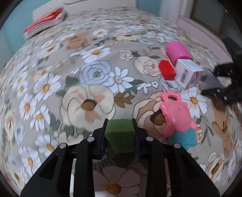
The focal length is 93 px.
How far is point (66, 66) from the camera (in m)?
0.176
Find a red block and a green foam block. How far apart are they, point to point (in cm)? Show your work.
Red block: pixel (167, 69), depth: about 15.3 cm
Green foam block: pixel (120, 137), depth: about 8.5 cm
Gap across the image: about 12.8 cm
Depth gap = 15.3 - 8.5 = 6.8 cm
Distance = sqrt(gap across the image^2 + depth gap^2) = sqrt(12.8^2 + 6.8^2) = 14.5 cm
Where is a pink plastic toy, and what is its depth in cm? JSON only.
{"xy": [176, 116], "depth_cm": 11.3}
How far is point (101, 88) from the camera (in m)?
0.145
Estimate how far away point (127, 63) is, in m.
0.178
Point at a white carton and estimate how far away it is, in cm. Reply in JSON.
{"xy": [187, 72], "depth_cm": 13.3}
